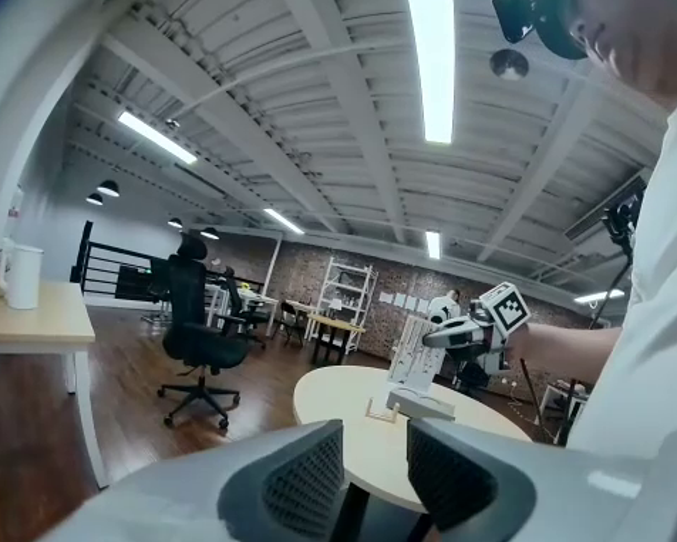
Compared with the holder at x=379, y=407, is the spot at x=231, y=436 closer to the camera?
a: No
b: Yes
a
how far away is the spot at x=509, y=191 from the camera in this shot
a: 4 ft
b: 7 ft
b
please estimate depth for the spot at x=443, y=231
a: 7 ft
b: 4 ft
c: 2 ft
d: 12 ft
d
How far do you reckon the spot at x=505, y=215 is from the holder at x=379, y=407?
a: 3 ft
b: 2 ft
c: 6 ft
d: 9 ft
d
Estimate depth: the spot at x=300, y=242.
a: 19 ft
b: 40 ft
a
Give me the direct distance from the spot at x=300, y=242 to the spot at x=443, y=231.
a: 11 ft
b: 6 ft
a
